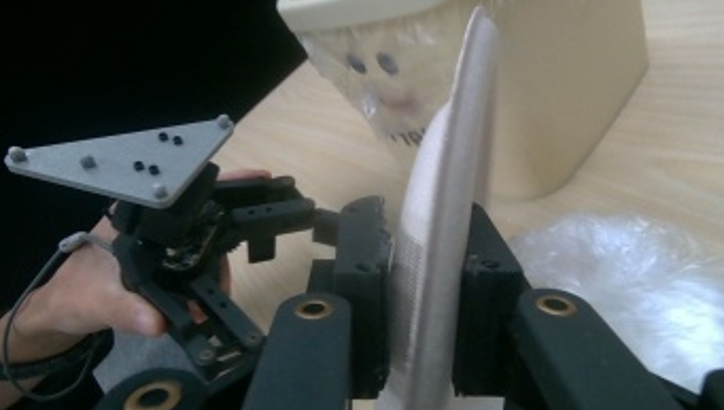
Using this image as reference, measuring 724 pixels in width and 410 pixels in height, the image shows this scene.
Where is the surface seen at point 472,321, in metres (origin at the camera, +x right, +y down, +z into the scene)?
(0.018, 0.019, 0.076)

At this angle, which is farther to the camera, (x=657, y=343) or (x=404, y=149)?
(x=404, y=149)

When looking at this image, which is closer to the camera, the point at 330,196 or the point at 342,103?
the point at 330,196

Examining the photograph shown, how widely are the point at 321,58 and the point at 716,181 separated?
214 millimetres

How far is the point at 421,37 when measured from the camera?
20.5cm

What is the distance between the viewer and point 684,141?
0.240m

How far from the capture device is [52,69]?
3.500 ft

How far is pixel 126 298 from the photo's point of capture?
0.233m

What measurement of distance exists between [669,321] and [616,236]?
1.95 inches

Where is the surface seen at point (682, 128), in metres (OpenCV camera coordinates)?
(0.173, -0.041, 0.246)

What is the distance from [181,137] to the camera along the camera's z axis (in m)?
0.224

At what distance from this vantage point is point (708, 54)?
10.65 inches

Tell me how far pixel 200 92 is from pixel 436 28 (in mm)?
1111

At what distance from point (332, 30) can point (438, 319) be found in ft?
0.667

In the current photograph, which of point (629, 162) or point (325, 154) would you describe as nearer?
point (629, 162)

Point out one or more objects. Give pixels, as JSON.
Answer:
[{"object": "white plate", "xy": [446, 221]}]

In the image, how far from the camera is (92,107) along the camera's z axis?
1.126 meters

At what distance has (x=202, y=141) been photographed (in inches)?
8.91
